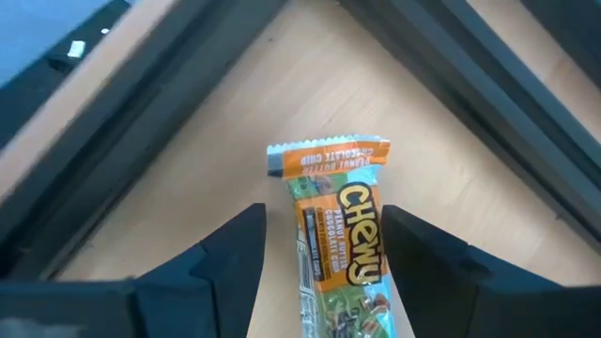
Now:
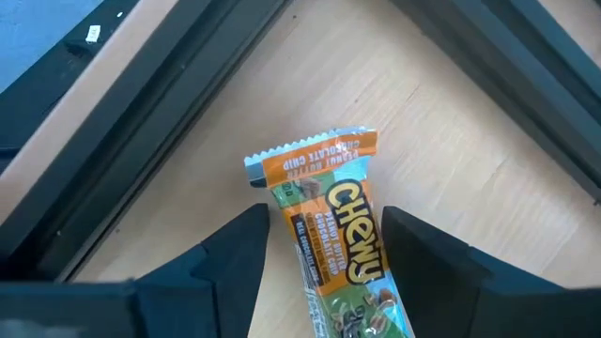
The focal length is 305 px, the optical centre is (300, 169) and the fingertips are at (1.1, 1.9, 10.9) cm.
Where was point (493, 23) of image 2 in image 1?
[452, 49]
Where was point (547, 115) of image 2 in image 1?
[507, 136]
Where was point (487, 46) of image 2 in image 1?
[449, 71]
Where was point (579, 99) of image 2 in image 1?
[536, 122]
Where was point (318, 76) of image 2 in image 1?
[295, 94]
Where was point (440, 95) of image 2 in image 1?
[409, 115]
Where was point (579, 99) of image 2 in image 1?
[536, 121]
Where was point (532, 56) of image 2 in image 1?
[490, 81]
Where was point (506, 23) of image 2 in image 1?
[465, 49]
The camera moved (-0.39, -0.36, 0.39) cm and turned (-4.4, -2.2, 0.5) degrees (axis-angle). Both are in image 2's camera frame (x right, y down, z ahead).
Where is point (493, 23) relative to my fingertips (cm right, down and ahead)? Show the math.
Same point in image 1: (452, 49)
Lens distortion: small
With the camera's turn undone = (452, 49) rotated by (4.4, 2.2, -0.5) degrees = (471, 17)
Shift in x = 471 - 493 = -22 px
Pixels from centre = 471 - 300 = 171 px
Depth = (focal length · move right - pixels from centre · move ahead) / shift = (305 · (-0.39) - 171 · 0.39) / (-22) = (-118.95 - 66.69) / (-22) = -185.64 / (-22) = 8.4 cm
Right of the camera = (x - centre x) · depth / focal length = (493 - 300) · 8.4 / 305 = 5.3 cm
Down from the camera = (y - centre y) · depth / focal length = (23 - 169) · 8.4 / 305 = -4.0 cm
Offset = (right, down, depth) - fingertips = (5.3, -4.0, 8.4) - (1.1, 1.9, 10.9) = (4.2, -5.9, -2.5) cm
Between the fingers? no
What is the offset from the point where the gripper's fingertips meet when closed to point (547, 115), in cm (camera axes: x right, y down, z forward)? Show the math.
Same point in image 1: (507, 136)
Lens distortion: small
With the camera's turn undone = (507, 136) rotated by (4.4, 2.2, -0.5) degrees = (527, 109)
Shift in x = 527 - 547 = -20 px
Pixels from centre = 527 - 300 = 227 px
Depth = (focal length · move right - pixels from centre · move ahead) / shift = (305 · (-0.39) - 227 · 0.39) / (-20) = (-118.95 - 88.53) / (-20) = -207.48 / (-20) = 10.4 cm
Right of the camera ≈ 8.6 cm
Down from the camera ≈ -1.9 cm
Offset = (right, down, depth) - fingertips = (8.6, -1.9, 10.4) - (1.1, 1.9, 10.9) = (7.5, -3.8, -0.5) cm
Between the fingers? no
